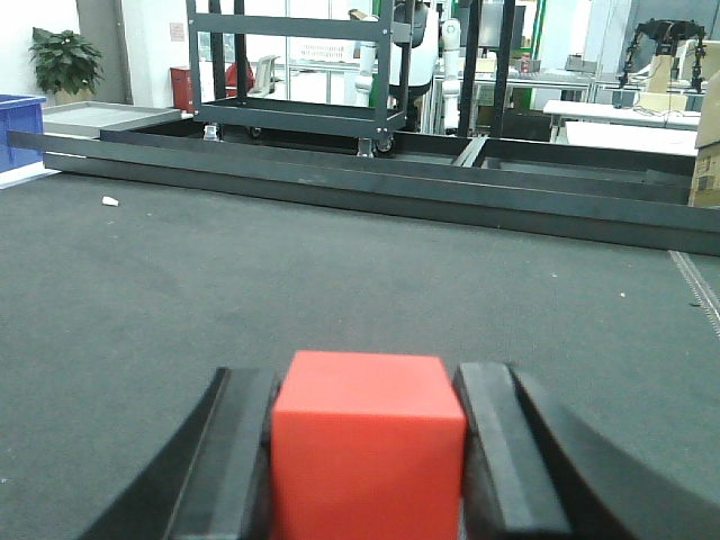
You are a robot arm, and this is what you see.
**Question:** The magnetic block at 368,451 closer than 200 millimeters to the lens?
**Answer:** Yep

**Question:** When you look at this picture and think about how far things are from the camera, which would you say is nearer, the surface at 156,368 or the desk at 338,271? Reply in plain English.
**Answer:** Looks like the surface at 156,368.

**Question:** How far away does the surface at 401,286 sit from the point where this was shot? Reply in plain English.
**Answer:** About 767 millimeters from the camera.

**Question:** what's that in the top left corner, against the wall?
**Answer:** a green leafy plant

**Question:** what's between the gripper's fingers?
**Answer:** a red block

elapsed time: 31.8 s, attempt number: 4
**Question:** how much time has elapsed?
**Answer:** 31.8 s

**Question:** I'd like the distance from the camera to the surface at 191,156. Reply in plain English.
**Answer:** Estimated at 1130 millimeters.

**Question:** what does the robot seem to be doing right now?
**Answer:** it seems to be picking up or moving a block with its gripper.

